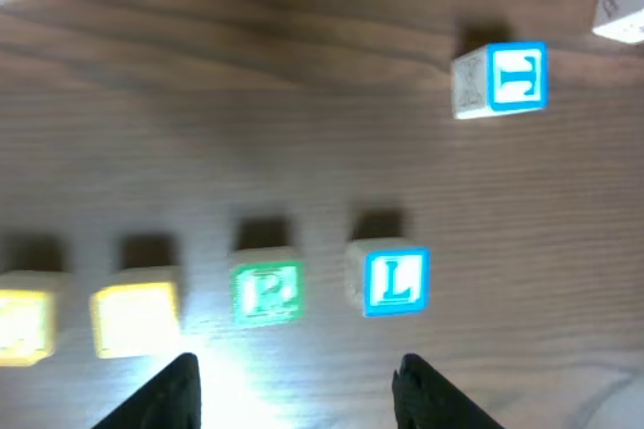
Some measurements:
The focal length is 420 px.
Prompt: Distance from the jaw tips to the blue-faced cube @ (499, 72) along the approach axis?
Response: Around 12.6 centimeters

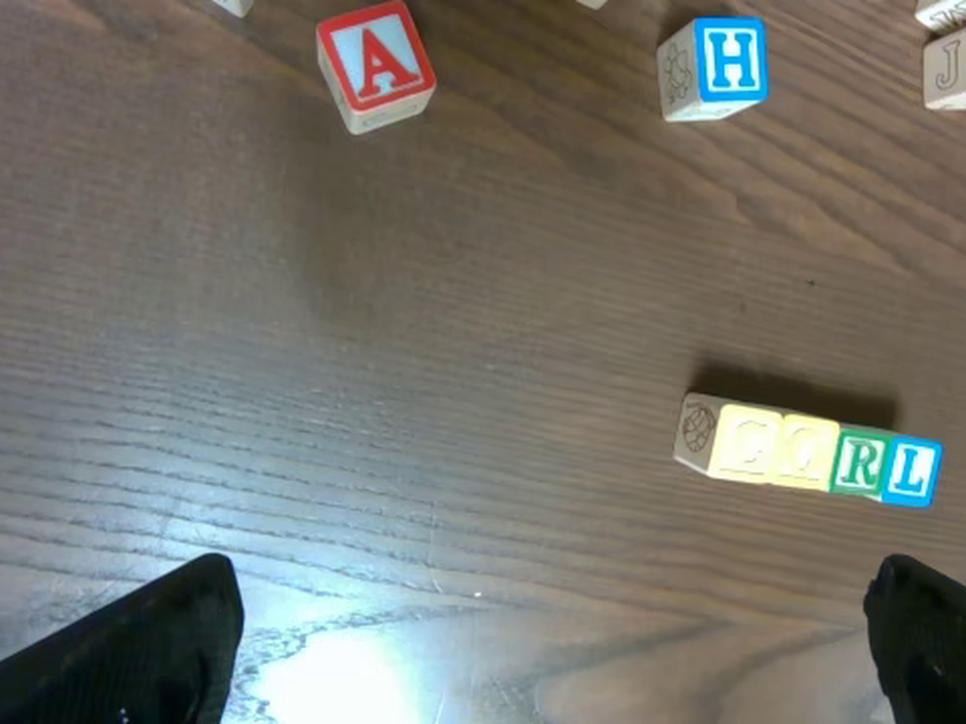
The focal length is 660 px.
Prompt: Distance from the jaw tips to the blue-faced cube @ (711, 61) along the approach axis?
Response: Around 19.4 centimeters

